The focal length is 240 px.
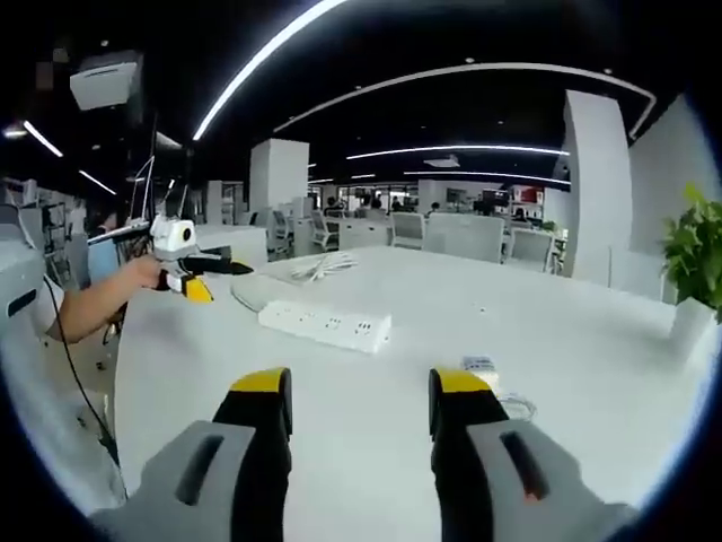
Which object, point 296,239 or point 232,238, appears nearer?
point 232,238

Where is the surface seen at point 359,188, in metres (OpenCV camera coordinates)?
(-0.018, -1.651, 4.685)

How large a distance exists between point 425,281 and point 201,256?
548 mm

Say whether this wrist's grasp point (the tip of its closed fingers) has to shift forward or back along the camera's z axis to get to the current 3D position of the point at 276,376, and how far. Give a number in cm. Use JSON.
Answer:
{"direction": "back", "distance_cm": 3.4}

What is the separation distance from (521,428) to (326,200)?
4884 mm

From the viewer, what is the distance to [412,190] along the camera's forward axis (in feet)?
14.497

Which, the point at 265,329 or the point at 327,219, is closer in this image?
the point at 265,329

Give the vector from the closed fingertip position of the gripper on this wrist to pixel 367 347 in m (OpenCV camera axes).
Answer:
(-0.002, 0.048, 0.176)

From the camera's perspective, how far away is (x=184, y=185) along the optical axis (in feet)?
4.350

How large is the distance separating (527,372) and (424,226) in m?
2.313

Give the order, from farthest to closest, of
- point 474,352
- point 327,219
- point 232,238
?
point 327,219
point 232,238
point 474,352

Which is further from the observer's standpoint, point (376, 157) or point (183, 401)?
point (376, 157)

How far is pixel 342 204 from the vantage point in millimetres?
4538

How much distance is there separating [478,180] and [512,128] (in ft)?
4.975

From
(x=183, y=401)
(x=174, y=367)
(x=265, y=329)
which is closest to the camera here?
(x=183, y=401)

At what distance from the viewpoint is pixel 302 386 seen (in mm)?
236

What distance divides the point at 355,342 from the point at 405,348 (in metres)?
0.072

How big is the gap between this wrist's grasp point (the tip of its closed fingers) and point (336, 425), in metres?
0.112

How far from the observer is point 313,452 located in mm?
153

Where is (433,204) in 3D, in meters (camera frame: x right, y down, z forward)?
(1.425, -1.237, 4.355)

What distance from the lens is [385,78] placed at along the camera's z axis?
229.4 cm

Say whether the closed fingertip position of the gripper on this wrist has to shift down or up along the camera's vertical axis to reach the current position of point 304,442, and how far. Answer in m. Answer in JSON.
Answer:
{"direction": "down", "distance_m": 0.095}

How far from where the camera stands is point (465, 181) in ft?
14.186

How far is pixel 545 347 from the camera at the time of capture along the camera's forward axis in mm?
282

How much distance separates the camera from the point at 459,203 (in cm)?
432.2

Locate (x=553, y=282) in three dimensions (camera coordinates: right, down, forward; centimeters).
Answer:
(66.2, 4.8, 61.8)

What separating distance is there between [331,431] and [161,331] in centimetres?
34.9
